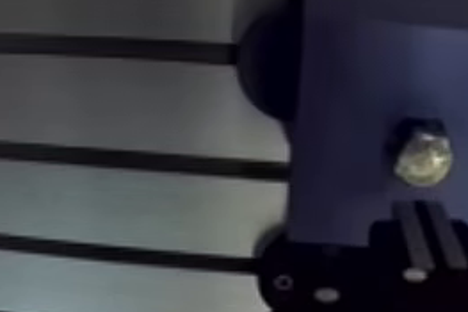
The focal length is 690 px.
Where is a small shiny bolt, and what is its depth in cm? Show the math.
Location: (427, 156)
Edges: (411, 184), (442, 132)
Span in pixels = √((442 − 411)² + (184 − 132)²) = 61 px
Real span ≈ 1.8 cm
Depth = focal length × real span / span in pixels = 690 × 1.8 / 61 = 20.4 cm
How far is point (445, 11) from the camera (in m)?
0.206
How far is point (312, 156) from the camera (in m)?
0.205
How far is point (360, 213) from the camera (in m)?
0.215
